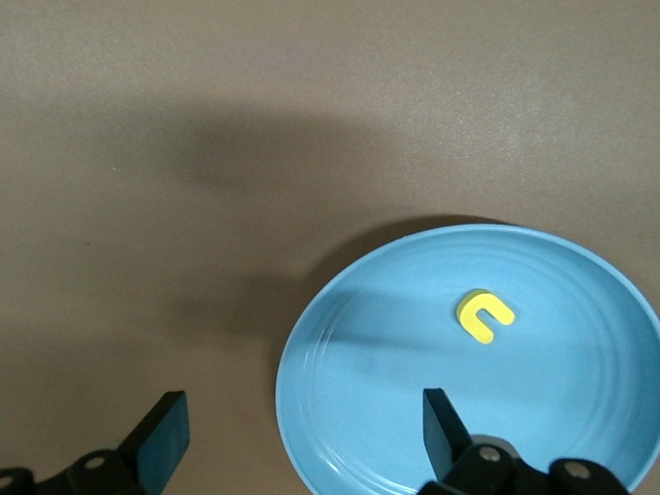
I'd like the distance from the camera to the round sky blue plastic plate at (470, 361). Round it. The depth is 22 centimeters.
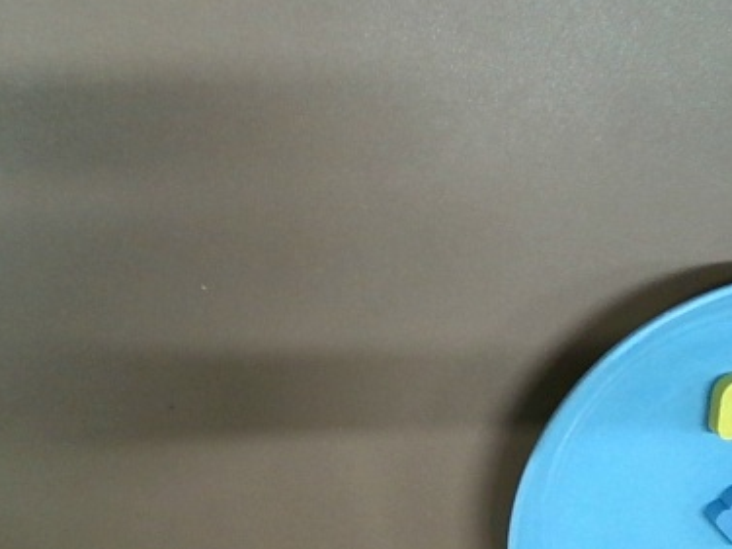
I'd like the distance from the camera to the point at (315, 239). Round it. The depth is 26 centimeters.
